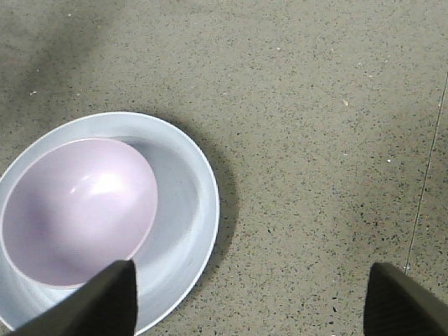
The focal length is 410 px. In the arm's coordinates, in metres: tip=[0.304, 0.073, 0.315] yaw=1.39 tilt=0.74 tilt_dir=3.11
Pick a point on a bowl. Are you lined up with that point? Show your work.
Bowl: at (79, 213)
Going straight down, the gripper lands at: (287, 329)
Error right in the image ≈ -0.197 m
Error up in the image ≈ 0.103 m
Image right, in the arm's axes = (cos(yaw), sin(yaw)) = (cos(1.39), sin(1.39)) = (0.180, 0.984)
Image up, in the arm's axes = (-sin(yaw), cos(yaw)) = (-0.984, 0.180)
Move = error right × image right + error up × image up = -0.197 × (0.180, 0.984) + 0.103 × (-0.984, 0.180) = (-0.137, -0.175) m
Target = tip + move = (0.304, 0.073) + (-0.137, -0.175) = (0.167, -0.102) m
Length of the move = √((-0.137)² + (-0.175)²) = 0.222 m
Lined up (within 0.02 m)? 0.222 ≥ 0.02, so no
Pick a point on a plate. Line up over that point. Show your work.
Plate: at (172, 259)
Going straight down, the gripper lands at: (287, 329)
Error right in the image ≈ -0.102 m
Error up in the image ≈ 0.058 m
Image right, in the arm's axes = (cos(yaw), sin(yaw)) = (cos(1.39), sin(1.39)) = (0.180, 0.984)
Image up, in the arm's axes = (-sin(yaw), cos(yaw)) = (-0.984, 0.180)
Move = error right × image right + error up × image up = -0.102 × (0.180, 0.984) + 0.058 × (-0.984, 0.180) = (-0.075, -0.090) m
Target = tip + move = (0.304, 0.073) + (-0.075, -0.090) = (0.229, -0.017) m
Length of the move = √((-0.075)² + (-0.090)²) = 0.117 m
Lined up already (within 0.02 m)? 0.117 ≥ 0.02, so no
